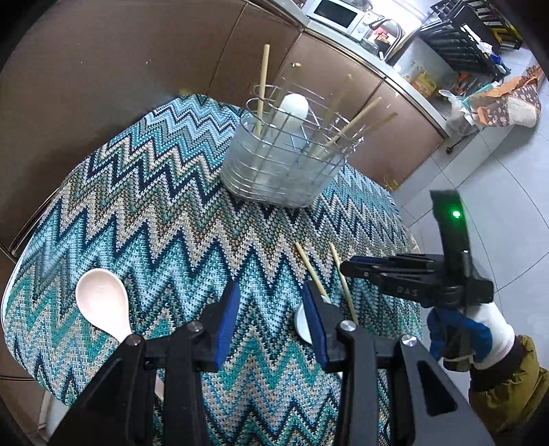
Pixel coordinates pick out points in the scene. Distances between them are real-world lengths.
- straight-line distance the spot at pixel (198, 354) to the spot at pixel (193, 66): 48.2 cm.
- sensor-to-spot at pixel (193, 66) distance: 31.6 cm.
- farther target (the spot at pixel (301, 326), the spot at pixel (427, 248)): The spot at pixel (427, 248).
